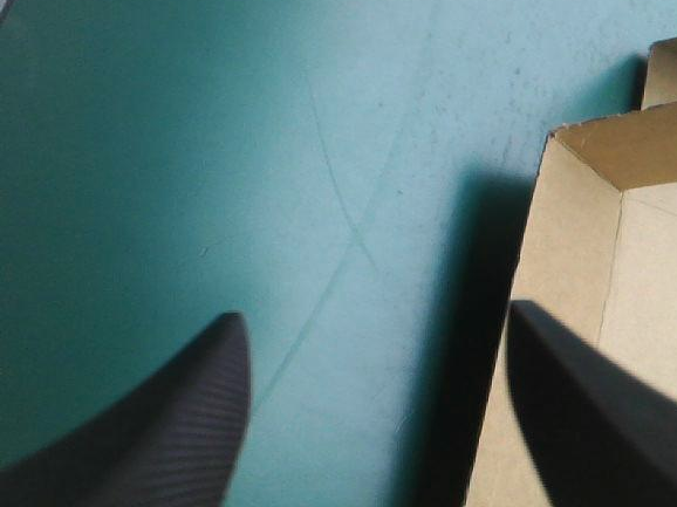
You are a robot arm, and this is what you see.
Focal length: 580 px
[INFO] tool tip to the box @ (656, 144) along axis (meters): 0.19
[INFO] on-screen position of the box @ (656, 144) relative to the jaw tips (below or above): above
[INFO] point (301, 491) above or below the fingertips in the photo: below
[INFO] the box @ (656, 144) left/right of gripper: right
